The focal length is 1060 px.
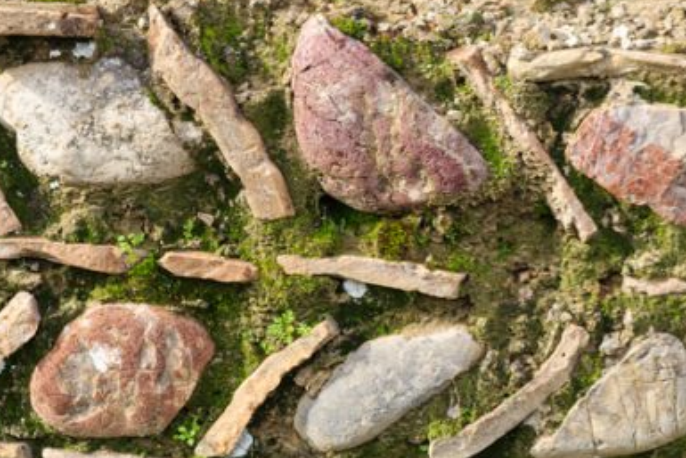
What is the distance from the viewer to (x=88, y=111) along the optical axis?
361 centimetres

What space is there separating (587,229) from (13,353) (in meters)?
2.03

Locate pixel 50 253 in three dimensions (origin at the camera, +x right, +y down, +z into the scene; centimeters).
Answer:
(-101, 9, 365)

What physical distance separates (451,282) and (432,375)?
328 mm

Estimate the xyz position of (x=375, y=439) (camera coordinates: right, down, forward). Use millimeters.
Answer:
(112, 737, 3721)

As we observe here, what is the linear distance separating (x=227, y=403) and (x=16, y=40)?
145 centimetres

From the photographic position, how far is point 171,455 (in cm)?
375

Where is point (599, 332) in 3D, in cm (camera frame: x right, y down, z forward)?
(88, 36, 368)

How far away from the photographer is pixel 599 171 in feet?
11.8

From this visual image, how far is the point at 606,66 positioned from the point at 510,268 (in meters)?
0.75

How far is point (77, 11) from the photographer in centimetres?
358

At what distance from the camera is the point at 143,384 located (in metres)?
3.66

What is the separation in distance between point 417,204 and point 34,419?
154 cm

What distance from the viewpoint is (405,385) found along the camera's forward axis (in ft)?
12.0

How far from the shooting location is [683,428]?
3658 mm

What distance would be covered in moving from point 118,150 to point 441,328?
4.16ft

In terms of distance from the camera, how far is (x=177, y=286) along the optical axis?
373 centimetres

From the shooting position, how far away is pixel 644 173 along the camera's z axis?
357cm
